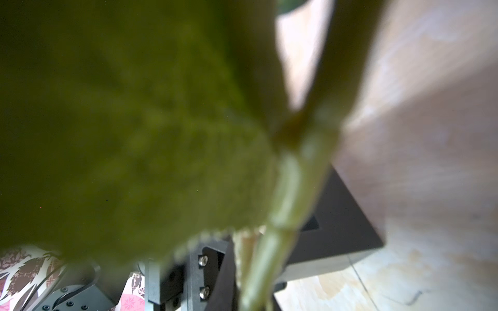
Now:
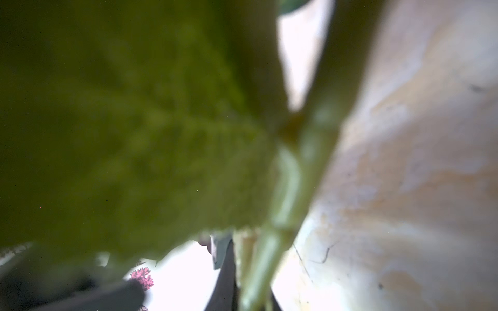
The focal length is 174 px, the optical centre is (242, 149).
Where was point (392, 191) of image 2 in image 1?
out of view
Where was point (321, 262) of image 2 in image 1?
[407, 304]
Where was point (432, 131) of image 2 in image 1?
out of view
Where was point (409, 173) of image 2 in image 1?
out of view
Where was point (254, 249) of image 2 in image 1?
moved
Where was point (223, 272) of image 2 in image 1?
moved
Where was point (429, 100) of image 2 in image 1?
out of view
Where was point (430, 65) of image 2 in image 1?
out of view
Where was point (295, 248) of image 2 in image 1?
[358, 274]
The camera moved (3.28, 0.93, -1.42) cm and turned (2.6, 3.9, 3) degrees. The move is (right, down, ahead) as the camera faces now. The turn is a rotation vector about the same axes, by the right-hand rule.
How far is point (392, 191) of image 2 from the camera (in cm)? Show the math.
In image 1: out of view, so can't triangulate
Depth by eye ≈ 6.5 cm
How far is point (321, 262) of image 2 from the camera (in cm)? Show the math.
In image 1: (407, 304)
Lens distortion: small, but non-square pixels can throw off triangulation
Depth by eye ≈ 10.4 cm
